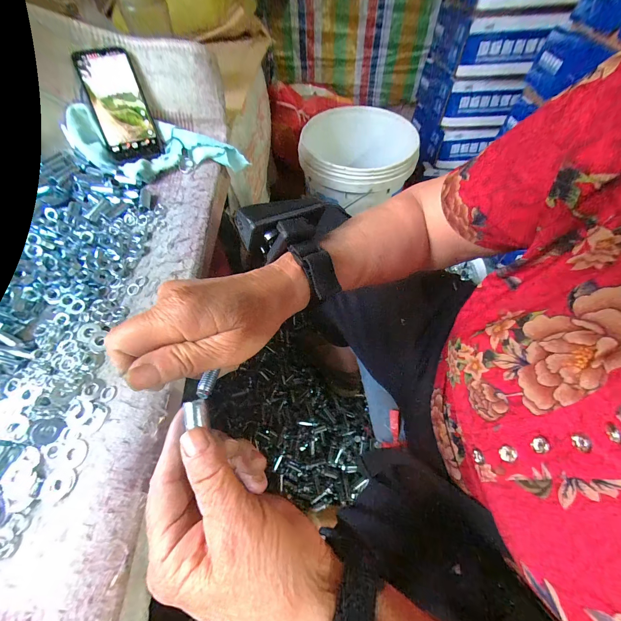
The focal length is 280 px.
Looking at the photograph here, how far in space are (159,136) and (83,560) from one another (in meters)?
0.504

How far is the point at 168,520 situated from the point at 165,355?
0.271ft

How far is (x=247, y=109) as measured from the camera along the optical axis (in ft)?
2.073

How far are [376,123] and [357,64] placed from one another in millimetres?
395

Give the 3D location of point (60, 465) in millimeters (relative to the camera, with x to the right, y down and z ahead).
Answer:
(-211, 130, 232)

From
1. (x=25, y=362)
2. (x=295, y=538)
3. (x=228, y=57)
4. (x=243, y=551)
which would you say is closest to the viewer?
(x=243, y=551)

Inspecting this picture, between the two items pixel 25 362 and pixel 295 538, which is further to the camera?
pixel 25 362

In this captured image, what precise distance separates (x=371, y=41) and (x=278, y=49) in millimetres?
340

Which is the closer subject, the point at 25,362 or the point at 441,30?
the point at 25,362

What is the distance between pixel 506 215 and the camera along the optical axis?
0.209 meters

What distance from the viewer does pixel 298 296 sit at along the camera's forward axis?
0.661 ft

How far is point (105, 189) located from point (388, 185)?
1.870 feet

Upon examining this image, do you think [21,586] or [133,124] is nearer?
[21,586]

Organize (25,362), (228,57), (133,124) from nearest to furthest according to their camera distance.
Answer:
(25,362)
(133,124)
(228,57)

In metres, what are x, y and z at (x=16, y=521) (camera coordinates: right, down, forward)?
(-0.230, 0.165, 0.215)

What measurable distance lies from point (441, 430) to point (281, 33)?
1.308 meters

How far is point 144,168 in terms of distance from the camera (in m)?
0.387

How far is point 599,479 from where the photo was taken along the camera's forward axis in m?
0.167

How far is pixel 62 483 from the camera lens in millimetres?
226

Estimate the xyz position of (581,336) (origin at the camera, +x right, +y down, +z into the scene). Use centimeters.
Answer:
(17.6, 1.7, 17.9)

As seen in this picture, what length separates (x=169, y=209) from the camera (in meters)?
0.380

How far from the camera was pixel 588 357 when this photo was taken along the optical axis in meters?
0.181

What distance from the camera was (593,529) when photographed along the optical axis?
0.164 metres
